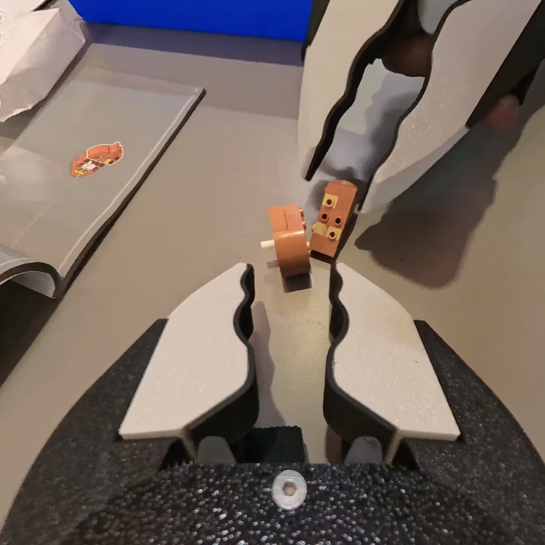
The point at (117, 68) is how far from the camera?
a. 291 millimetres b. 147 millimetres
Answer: a.
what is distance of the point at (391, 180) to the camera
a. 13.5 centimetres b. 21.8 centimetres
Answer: a.
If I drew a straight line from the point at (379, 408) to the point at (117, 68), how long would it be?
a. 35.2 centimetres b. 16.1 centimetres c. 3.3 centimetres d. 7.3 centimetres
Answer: a.
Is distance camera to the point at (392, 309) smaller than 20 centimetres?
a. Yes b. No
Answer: a.
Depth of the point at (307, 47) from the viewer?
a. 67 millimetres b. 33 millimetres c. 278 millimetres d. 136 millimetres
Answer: d.
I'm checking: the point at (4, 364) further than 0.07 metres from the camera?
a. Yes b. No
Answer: a.
